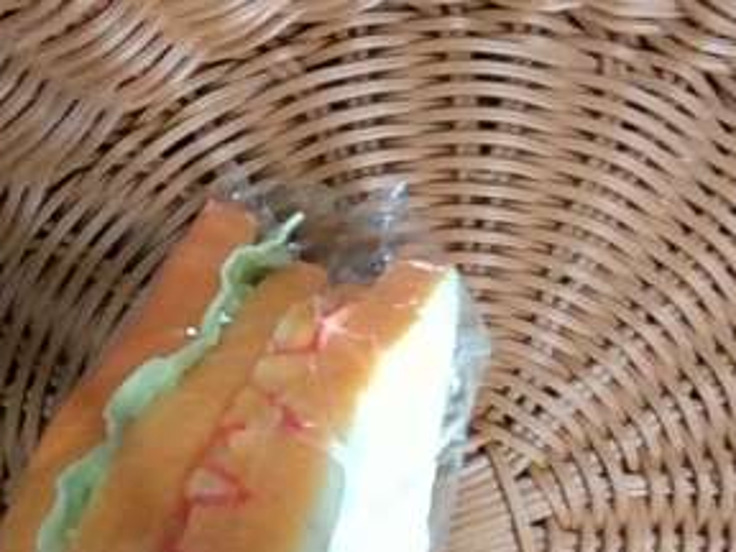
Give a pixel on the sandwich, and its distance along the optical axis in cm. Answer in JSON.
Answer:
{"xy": [223, 466], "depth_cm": 13.5}

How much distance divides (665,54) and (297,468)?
0.426ft

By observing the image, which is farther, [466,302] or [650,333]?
[650,333]

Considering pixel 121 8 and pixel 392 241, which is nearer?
pixel 121 8

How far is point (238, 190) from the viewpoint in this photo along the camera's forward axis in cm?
20.4

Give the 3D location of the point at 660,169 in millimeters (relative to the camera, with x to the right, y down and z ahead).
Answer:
(61, -22, 217)

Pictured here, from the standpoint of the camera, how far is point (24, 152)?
0.611 feet

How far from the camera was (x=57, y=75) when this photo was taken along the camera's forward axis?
17.9 cm

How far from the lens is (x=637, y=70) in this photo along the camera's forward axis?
216 mm

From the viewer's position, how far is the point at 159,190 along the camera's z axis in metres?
0.204

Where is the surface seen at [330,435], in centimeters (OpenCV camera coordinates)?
(-0.6, 2.4, 14.7)

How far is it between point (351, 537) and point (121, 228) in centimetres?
8.6

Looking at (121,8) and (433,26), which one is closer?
(121,8)

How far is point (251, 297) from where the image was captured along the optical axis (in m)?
0.177

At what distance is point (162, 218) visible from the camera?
0.665 feet

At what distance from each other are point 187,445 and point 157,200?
0.077 meters

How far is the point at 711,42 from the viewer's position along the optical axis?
0.691 ft

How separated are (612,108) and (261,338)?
9.5 cm
